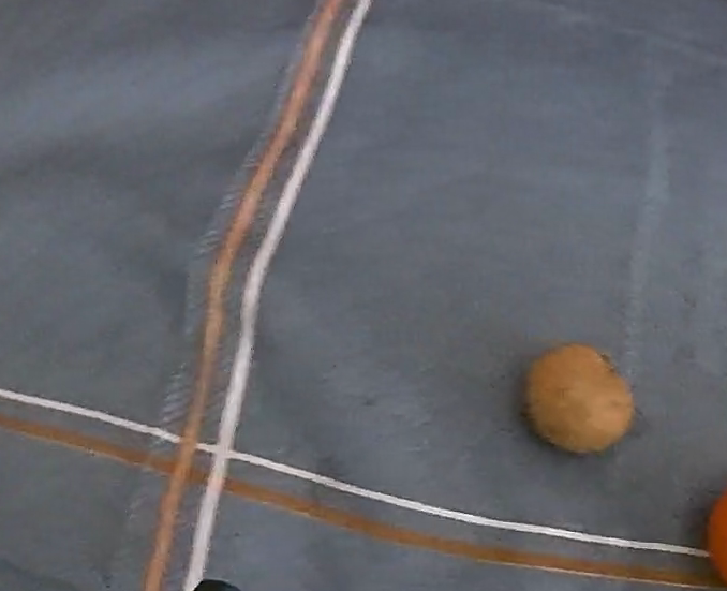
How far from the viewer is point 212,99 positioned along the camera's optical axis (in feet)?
0.66

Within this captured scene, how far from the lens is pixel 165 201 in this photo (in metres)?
0.19

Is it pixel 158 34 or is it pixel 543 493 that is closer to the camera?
pixel 543 493

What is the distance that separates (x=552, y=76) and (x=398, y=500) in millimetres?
141

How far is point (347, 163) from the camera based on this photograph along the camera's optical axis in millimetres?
191

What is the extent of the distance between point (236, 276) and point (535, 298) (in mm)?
81

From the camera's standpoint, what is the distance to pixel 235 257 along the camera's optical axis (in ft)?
0.59

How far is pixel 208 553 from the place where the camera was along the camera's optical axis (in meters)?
0.15

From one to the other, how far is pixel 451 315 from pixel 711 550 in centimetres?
9.0

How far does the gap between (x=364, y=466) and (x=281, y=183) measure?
0.08 meters

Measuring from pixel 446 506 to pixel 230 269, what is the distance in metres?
0.09

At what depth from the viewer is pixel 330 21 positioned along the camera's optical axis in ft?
0.70

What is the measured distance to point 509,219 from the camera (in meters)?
0.18

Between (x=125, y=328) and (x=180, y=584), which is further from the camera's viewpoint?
(x=125, y=328)

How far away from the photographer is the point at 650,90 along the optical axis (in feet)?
0.66

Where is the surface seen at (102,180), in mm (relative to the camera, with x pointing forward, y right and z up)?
(193, -82, 37)

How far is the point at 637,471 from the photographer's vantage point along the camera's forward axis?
0.15m

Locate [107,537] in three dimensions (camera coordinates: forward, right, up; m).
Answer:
(0.152, -0.068, -0.058)

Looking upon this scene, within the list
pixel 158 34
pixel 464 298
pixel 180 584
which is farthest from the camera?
pixel 158 34

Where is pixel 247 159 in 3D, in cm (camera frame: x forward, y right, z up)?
(19.3, -3.6, 4.1)

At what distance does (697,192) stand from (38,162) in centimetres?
21.1

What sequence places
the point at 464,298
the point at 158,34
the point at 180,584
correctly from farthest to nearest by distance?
the point at 158,34
the point at 464,298
the point at 180,584

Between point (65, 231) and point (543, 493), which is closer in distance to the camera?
point (543, 493)
